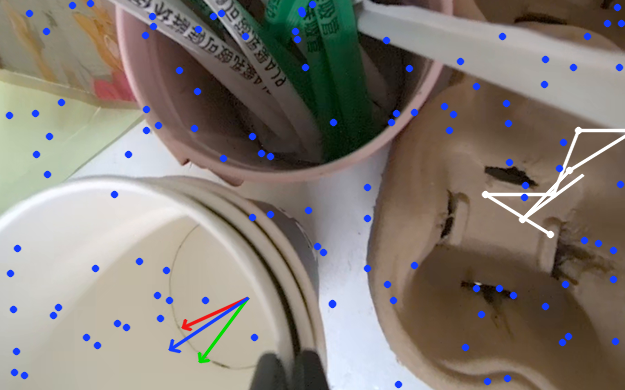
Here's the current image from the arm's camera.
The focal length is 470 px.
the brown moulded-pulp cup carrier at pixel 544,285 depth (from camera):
20.5 centimetres
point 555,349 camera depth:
18.8 centimetres
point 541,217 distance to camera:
20.4 centimetres
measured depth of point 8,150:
18.7 centimetres
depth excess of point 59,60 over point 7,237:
6.3 centimetres
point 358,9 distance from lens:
15.1 centimetres
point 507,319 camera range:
19.3 centimetres
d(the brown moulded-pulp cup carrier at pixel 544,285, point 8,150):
22.8 centimetres
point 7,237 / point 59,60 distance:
9.0 centimetres
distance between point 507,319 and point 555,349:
1.8 centimetres
